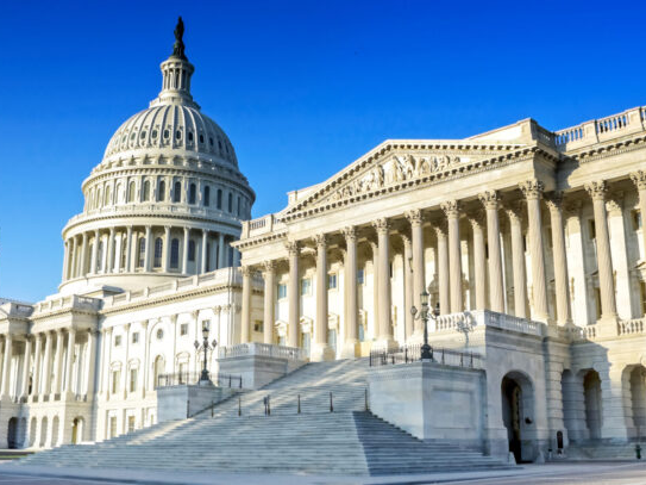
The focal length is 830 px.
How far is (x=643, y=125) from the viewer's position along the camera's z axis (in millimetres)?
45000

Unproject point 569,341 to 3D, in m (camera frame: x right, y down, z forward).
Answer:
(13.41, 5.38, 45.17)

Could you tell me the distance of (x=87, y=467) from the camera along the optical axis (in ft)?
120

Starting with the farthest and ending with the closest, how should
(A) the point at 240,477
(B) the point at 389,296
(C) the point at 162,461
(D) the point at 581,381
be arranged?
1. (B) the point at 389,296
2. (D) the point at 581,381
3. (C) the point at 162,461
4. (A) the point at 240,477

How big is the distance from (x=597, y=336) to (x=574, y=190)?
28.7 feet

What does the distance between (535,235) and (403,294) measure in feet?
43.9

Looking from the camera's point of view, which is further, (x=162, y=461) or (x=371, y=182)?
(x=371, y=182)

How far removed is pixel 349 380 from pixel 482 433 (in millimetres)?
8801

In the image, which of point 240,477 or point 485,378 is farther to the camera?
point 485,378

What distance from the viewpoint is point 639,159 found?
4481 cm

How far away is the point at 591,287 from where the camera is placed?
48100mm

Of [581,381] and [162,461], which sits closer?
[162,461]

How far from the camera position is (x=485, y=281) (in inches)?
2029

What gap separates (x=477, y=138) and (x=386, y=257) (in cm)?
968

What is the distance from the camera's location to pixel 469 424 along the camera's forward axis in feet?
122

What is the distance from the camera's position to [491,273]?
47.8 m

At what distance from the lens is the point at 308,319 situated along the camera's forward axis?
226 ft

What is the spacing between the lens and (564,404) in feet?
147

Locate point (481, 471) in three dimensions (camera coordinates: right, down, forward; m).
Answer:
(5.99, 8.65, 31.43)

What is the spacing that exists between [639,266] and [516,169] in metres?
8.71

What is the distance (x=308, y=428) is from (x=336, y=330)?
1228 inches

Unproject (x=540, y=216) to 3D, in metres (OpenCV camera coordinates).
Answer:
(12.43, -1.49, 47.36)

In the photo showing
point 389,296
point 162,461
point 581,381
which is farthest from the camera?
point 389,296
